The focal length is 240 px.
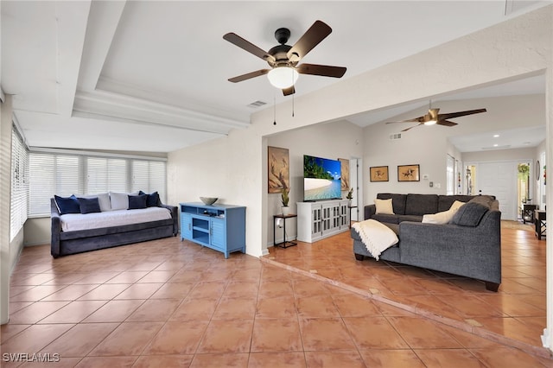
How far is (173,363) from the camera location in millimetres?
1664

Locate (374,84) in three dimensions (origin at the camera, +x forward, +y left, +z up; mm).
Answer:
(2549, -1059, 1077)

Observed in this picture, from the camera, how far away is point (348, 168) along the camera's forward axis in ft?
21.9

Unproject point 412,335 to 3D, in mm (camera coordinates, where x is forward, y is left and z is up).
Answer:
(1945, -1121, -1249)

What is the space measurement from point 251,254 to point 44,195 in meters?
4.95

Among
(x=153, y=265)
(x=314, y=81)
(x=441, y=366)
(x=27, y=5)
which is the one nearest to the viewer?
(x=27, y=5)

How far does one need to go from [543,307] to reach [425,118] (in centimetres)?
315

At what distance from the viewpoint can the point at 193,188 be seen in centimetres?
584

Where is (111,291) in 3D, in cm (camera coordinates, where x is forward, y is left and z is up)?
(282, 196, -128)

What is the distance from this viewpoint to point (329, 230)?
5.34 m

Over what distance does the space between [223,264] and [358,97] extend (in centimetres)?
304

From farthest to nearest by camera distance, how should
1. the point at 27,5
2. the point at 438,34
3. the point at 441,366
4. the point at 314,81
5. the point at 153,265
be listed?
the point at 153,265 → the point at 314,81 → the point at 438,34 → the point at 441,366 → the point at 27,5

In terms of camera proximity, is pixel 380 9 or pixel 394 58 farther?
pixel 394 58

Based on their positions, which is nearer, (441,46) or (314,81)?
(441,46)

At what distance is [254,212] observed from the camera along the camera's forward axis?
13.5 ft

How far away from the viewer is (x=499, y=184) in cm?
805

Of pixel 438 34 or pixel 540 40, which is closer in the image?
pixel 540 40

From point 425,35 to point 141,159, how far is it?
22.2ft

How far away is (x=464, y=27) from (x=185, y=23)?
2244 millimetres

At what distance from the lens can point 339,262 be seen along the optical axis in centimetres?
360

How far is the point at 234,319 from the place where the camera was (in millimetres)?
2207

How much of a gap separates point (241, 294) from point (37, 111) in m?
3.45

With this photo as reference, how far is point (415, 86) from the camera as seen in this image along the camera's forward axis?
7.43 feet
